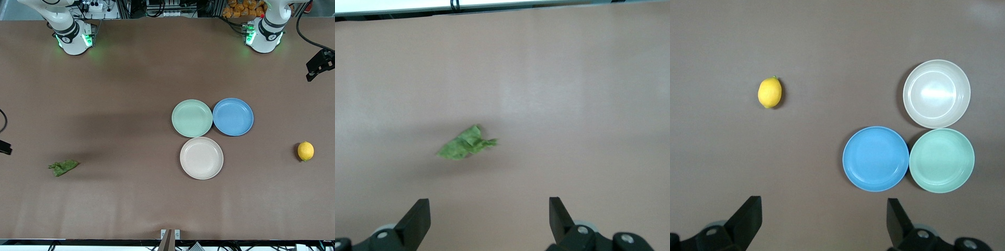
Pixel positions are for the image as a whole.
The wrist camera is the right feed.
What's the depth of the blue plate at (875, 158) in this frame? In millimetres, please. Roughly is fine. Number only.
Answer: 646
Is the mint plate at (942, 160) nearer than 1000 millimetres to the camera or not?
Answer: Yes.
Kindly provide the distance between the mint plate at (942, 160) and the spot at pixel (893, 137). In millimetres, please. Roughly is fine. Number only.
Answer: 171
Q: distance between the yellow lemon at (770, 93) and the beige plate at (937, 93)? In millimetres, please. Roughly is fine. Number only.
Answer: 481
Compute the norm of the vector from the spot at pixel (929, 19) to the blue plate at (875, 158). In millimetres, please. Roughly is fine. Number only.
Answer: 438
